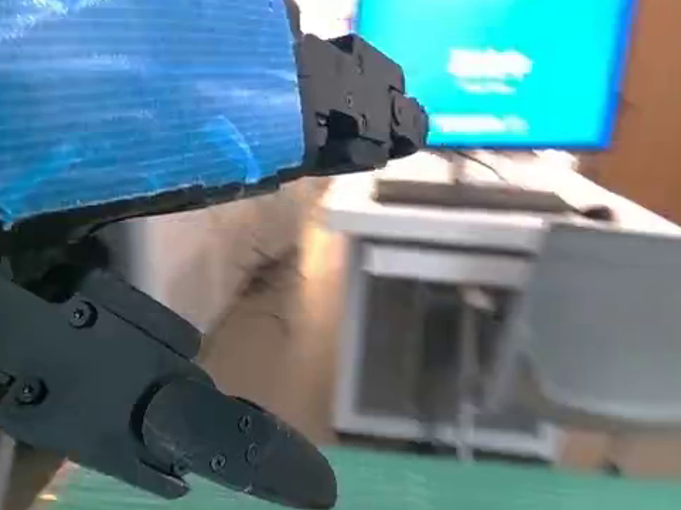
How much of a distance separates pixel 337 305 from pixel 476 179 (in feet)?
4.501

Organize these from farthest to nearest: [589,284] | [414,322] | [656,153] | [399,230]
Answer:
[656,153]
[414,322]
[399,230]
[589,284]

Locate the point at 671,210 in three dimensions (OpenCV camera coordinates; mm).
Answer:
(1932, -258, 3363)

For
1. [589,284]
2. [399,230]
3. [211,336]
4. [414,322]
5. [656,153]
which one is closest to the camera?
[589,284]

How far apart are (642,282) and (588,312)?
0.097m

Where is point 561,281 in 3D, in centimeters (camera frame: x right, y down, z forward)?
(37.7, 4.6, 97.5)

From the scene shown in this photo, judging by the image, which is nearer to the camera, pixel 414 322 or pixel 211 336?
pixel 414 322

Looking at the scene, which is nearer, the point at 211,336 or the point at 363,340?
the point at 363,340

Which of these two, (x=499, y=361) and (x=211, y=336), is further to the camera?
(x=211, y=336)

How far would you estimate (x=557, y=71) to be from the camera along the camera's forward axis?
121.6 centimetres

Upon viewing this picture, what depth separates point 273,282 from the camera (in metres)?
2.888

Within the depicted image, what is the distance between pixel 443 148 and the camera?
1245 mm

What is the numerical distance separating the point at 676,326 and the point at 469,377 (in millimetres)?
391

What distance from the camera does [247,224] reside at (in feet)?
8.791

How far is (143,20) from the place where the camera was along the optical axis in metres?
0.063

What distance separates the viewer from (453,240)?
115.2cm

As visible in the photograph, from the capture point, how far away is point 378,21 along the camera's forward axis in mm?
1157

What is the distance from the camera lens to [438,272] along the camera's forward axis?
3.877 feet

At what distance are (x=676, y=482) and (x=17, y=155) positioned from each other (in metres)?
0.543

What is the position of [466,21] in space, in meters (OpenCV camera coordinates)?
(0.258, -0.479, 1.171)

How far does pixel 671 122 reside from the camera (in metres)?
3.305

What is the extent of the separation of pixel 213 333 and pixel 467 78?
4.845 feet

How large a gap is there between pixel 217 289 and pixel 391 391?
3.150 ft
